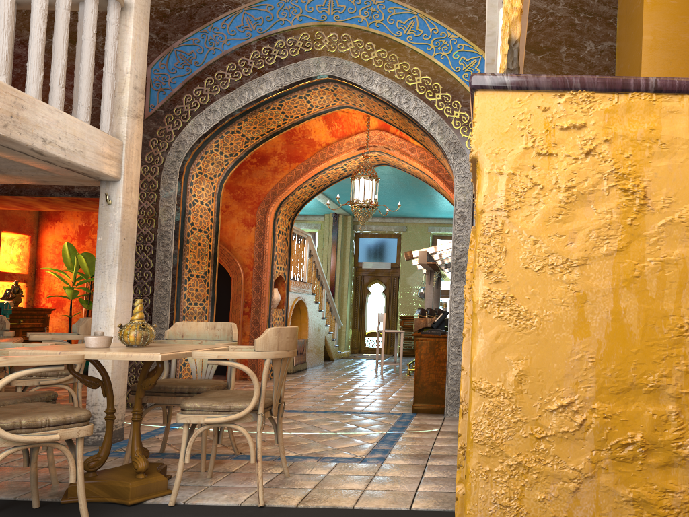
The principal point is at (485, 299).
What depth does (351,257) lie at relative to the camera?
18485 mm

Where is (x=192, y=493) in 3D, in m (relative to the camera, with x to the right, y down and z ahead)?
(-1.99, 1.35, 3.99)

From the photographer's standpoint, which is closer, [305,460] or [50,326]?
[305,460]

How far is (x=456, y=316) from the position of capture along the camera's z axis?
7.34 m

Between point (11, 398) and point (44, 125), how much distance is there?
2130 mm

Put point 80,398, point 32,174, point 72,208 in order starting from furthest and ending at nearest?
point 72,208
point 80,398
point 32,174

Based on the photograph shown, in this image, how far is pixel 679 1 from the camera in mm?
6240

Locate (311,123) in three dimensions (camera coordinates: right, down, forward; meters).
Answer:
(-3.20, -3.24, 10.54)

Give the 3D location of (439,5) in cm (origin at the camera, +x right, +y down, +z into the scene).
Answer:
(-64, -389, 758)

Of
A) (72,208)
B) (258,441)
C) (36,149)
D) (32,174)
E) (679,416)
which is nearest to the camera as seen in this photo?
(679,416)

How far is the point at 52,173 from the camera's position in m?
5.17

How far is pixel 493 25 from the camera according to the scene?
3259 millimetres

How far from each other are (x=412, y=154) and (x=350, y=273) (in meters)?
8.44

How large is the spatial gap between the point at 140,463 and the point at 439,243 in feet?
49.4

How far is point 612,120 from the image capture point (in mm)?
1667

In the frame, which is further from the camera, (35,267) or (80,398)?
(35,267)

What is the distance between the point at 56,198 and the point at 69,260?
10.4ft

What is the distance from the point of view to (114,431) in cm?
539

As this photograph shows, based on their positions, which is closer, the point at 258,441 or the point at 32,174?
the point at 258,441

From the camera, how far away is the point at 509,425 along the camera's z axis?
5.36ft

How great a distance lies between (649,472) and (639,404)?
20 centimetres

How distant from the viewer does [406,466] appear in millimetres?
4823

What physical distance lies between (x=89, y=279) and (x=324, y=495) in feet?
30.5
